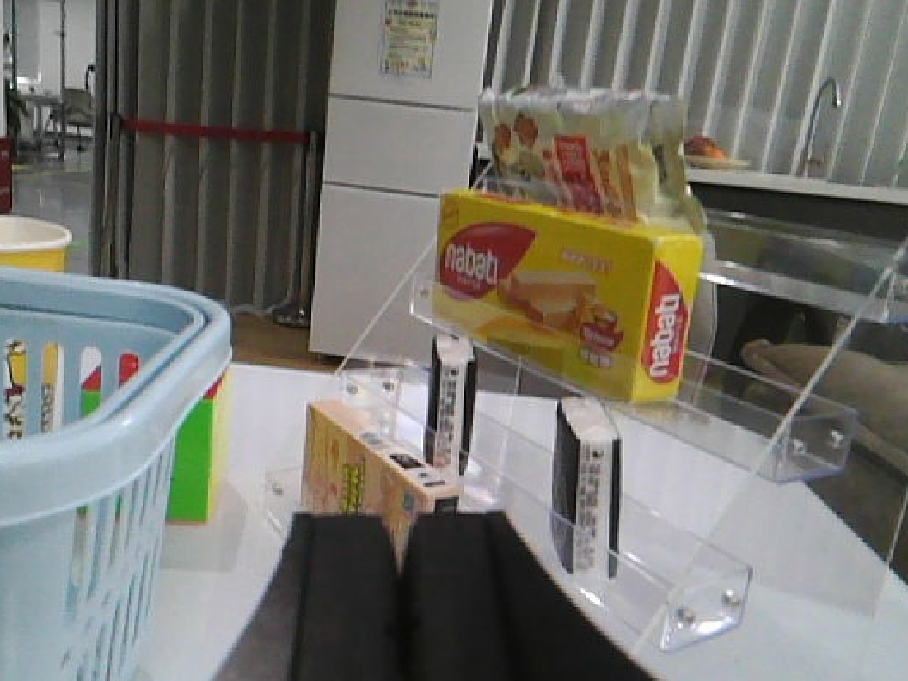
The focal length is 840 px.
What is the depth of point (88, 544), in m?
0.29
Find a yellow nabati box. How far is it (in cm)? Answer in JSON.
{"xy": [583, 294], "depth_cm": 47.7}
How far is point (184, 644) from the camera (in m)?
0.46
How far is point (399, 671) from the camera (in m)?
0.09
